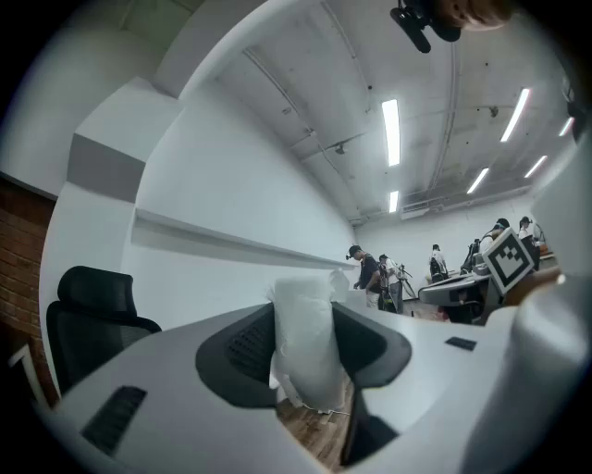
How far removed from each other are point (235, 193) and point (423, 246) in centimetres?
522.4

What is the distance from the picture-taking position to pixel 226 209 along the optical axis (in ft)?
2.892

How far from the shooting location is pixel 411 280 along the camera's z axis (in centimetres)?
357.4

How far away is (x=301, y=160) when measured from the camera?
2158mm

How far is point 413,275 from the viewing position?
3578mm

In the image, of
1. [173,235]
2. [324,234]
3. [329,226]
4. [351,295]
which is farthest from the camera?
[329,226]

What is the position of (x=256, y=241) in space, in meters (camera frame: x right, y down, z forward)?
(-0.318, 0.037, 1.067)

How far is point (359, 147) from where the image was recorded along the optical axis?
201.1 centimetres

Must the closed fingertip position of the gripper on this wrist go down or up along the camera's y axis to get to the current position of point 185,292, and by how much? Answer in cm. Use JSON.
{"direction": "down", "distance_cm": 28.5}

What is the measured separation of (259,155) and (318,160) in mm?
1286

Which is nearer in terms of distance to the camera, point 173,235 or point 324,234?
point 173,235

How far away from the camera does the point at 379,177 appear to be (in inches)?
106.23

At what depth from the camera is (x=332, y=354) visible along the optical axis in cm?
7.4

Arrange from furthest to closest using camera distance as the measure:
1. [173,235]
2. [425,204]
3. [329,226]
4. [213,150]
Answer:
[425,204] > [329,226] > [213,150] > [173,235]

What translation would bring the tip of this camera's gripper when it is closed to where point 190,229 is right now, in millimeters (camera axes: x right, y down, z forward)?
(-665, -99, 624)

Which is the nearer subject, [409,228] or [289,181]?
[289,181]

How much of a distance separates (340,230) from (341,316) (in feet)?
11.247

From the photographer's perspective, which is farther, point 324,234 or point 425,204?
point 425,204

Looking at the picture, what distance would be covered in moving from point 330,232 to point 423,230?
3.629 meters

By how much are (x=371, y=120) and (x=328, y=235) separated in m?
1.960

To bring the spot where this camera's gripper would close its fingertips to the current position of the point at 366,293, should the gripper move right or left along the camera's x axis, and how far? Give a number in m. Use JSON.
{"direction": "right", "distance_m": 0.930}

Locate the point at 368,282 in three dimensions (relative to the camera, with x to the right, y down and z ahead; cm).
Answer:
(98.3, 64.0, 175.1)

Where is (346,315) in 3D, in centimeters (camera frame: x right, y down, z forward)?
(3.0, 4.8, 7.5)

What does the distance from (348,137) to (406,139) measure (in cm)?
108.6

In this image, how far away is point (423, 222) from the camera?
12.151 feet

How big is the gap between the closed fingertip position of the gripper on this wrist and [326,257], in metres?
2.182

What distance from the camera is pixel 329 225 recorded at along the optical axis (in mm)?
2682
